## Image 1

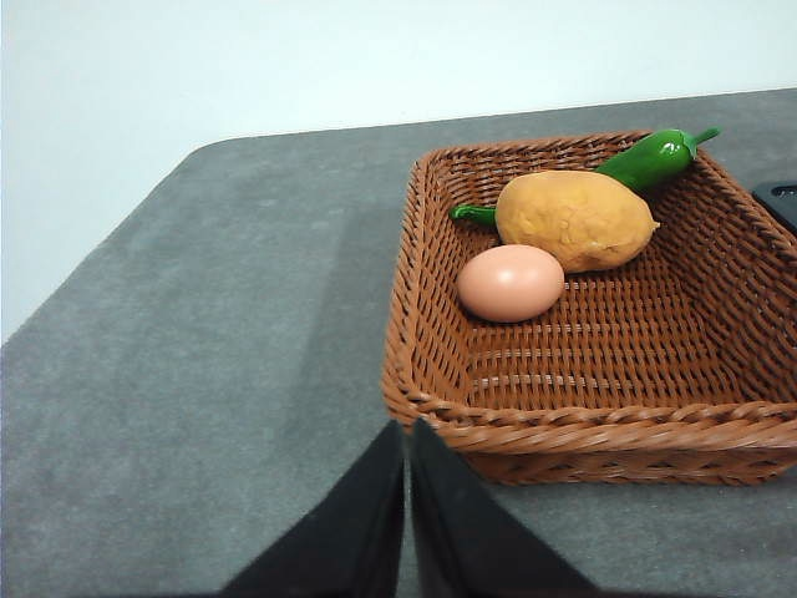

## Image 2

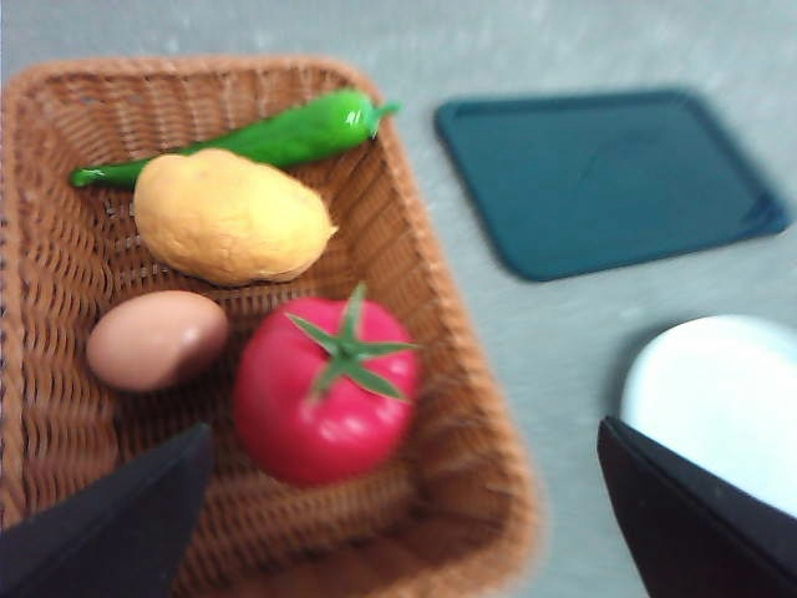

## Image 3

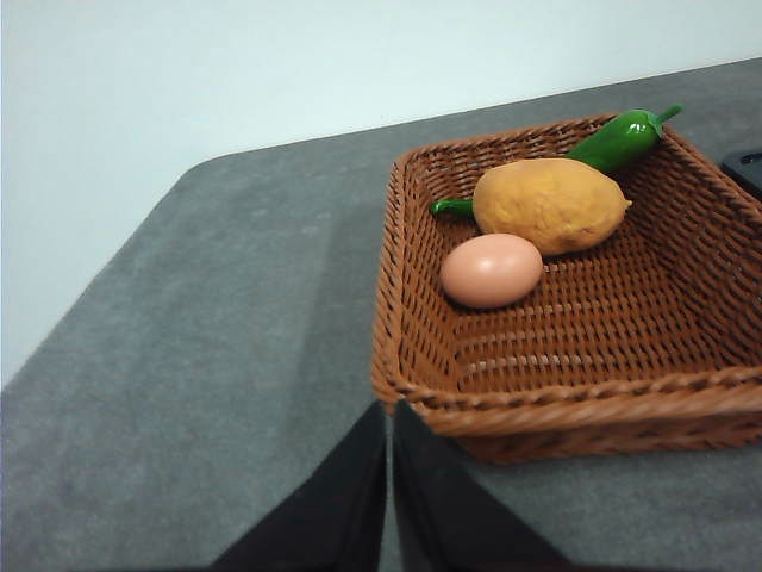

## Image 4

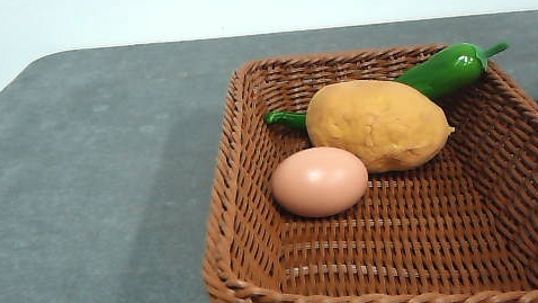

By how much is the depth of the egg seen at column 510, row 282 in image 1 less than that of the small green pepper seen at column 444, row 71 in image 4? 2.6 in
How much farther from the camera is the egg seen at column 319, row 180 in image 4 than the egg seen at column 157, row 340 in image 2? 2.1 in
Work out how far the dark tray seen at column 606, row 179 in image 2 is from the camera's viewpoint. ~17.3 in
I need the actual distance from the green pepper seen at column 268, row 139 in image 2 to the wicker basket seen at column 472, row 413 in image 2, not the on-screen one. ~7.4 in
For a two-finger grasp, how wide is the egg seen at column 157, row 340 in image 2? ~1.7 in
